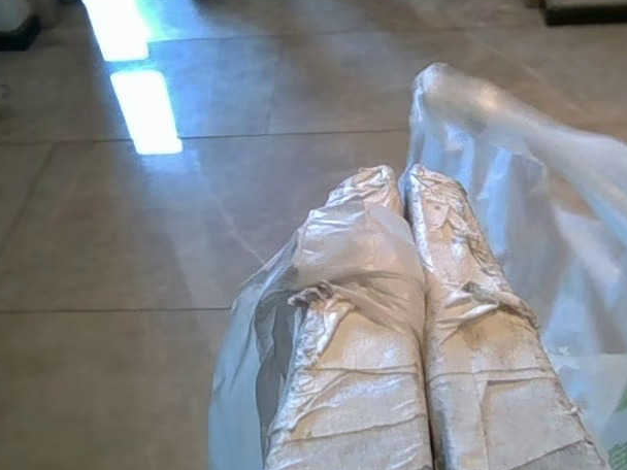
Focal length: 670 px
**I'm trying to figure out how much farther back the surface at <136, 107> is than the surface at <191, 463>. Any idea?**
Just about 0.55 m.

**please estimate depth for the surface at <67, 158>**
1.27 m.

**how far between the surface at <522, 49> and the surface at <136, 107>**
Just about 0.81 m.

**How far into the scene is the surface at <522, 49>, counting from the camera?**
It's about 1.40 m away.

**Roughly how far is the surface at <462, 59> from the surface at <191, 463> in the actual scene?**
Somewhere around 0.98 m.

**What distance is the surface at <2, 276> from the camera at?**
Estimated at 1.07 m.

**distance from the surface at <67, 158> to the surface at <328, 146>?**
Best guess: 0.49 m.

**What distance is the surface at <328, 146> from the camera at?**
Somewhere near 1.23 m.

